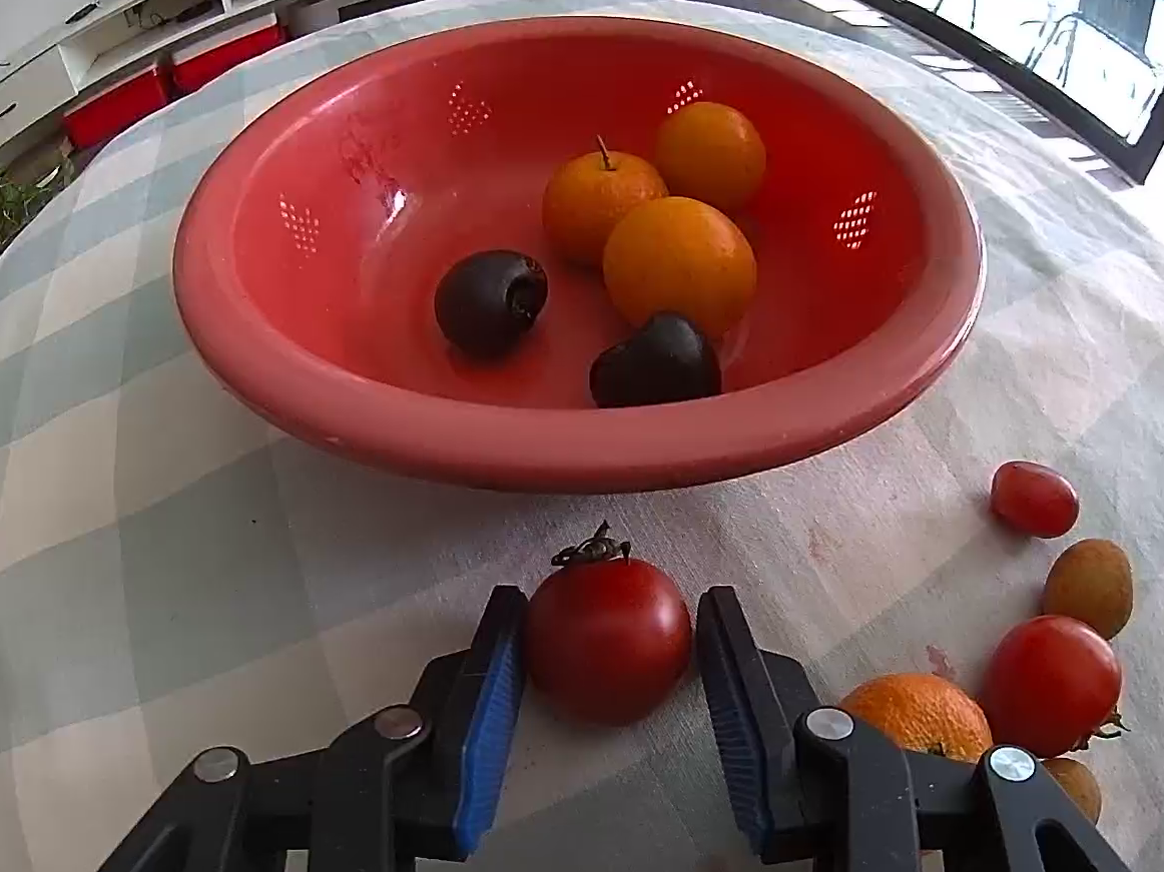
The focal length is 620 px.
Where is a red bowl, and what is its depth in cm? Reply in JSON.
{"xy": [532, 460], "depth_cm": 7.9}
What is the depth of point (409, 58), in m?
0.170
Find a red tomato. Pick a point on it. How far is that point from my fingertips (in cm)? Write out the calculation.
Where the fingertips would meet: at (611, 610), depth: about 13.1 cm
Red tomato: at (609, 655), depth: about 10.3 cm
Forward = object depth - fingertip depth = 10.3 - 13.1 = -2.8 cm
Right of the fingertips: about 0.0 cm
Down from the fingertips: about 0.1 cm
Total distance = sqrt(forward^2 + right^2 + down^2) = sqrt((-2.8)^2 + 0.0^2 + 0.1^2) = 2.8 cm
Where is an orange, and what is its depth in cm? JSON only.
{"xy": [918, 715], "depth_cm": 9.2}
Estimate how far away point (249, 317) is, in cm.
9.5
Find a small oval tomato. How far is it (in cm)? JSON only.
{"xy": [1035, 500], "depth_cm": 13.3}
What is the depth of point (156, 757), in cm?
10.0
